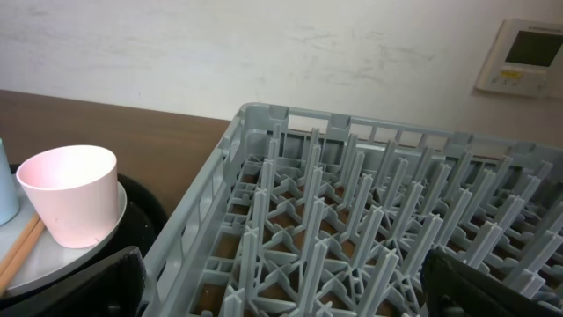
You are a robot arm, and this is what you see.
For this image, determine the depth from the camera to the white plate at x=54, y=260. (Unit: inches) Looks like 10.7 inches.
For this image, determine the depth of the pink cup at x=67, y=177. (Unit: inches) Looks like 11.3 inches.
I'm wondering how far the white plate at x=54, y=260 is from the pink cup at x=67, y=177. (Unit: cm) roughly 8.0 centimeters
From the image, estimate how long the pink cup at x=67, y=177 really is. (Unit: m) around 0.100 meters
